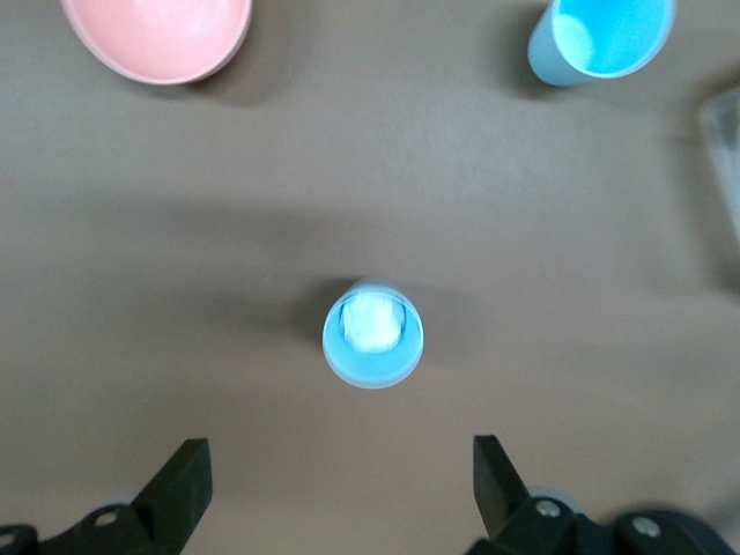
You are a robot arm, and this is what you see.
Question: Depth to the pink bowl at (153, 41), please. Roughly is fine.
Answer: roughly 35 cm

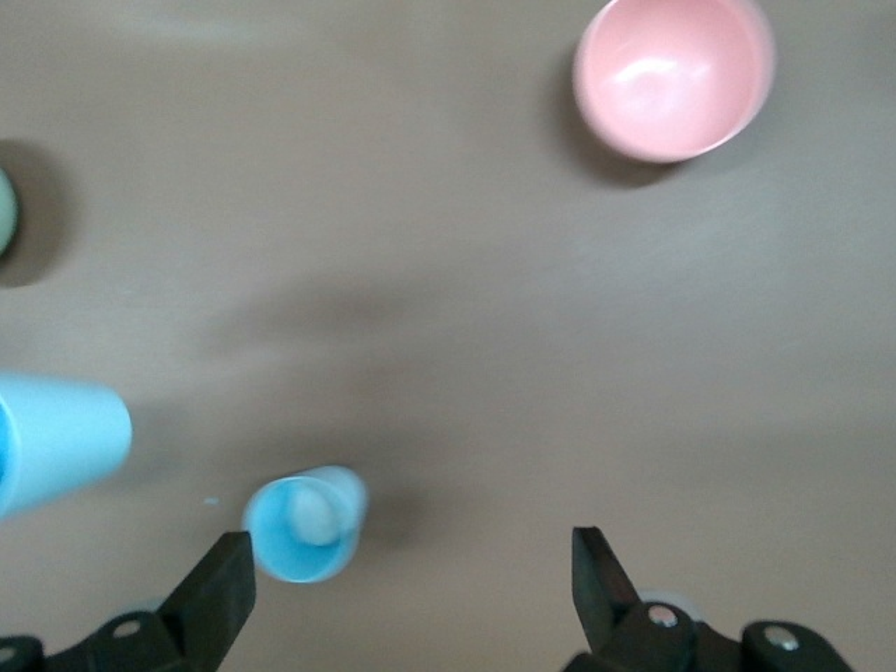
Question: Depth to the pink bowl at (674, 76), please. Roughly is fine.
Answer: roughly 43 cm

